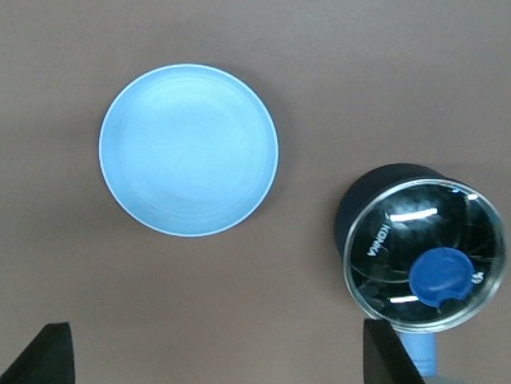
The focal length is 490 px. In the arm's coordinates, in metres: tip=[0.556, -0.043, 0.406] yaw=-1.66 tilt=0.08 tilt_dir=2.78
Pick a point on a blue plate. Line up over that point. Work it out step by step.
Blue plate: pixel (188, 150)
Where the gripper would land: (245, 136)
Gap right in the picture ≈ -0.064 m
Gap up in the picture ≈ -0.016 m
Picture right, in the arm's axes = (cos(yaw), sin(yaw)) = (cos(-1.66), sin(-1.66)) = (-0.089, -0.996)
Picture up, in the arm's axes = (-sin(yaw), cos(yaw)) = (0.996, -0.089)
Move = gap right × picture right + gap up × picture up = -0.064 × (-0.089, -0.996) + (-0.016) × (0.996, -0.089) = (-0.010, 0.065) m
New position = tip + move = (0.556, -0.043) + (-0.010, 0.065) = (0.546, 0.022) m
Distance to move = √((-0.010)² + 0.065²) = 0.066 m
Already lined up (within 0.02 m)? 0.066 ≥ 0.02, so no
